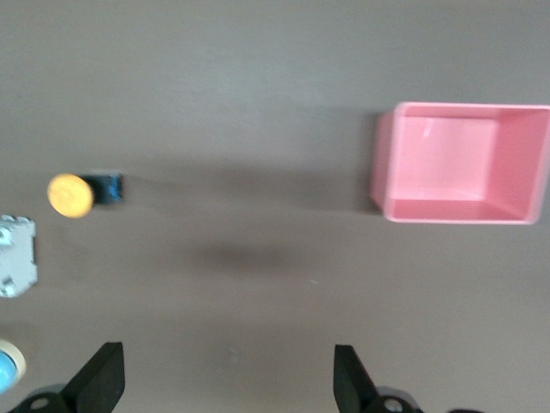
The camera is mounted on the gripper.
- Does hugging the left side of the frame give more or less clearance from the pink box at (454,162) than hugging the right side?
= more
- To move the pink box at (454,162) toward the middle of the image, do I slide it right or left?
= left
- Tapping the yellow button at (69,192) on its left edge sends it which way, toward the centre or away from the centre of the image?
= toward the centre
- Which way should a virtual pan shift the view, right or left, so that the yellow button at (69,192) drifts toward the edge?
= right
